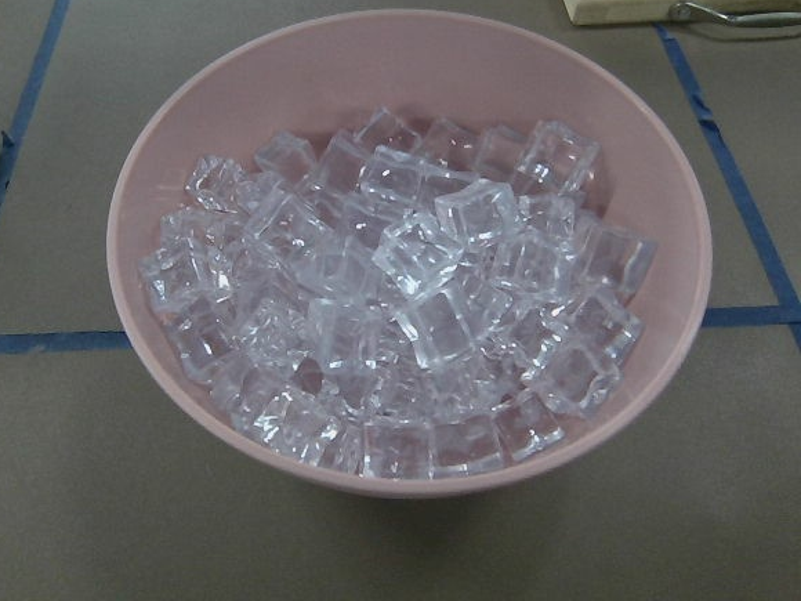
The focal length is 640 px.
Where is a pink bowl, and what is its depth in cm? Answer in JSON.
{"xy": [401, 65], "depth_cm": 29.0}
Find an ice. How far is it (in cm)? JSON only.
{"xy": [401, 297], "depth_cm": 24.3}
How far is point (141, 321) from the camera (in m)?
0.20
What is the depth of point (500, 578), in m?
0.24
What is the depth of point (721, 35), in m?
0.41
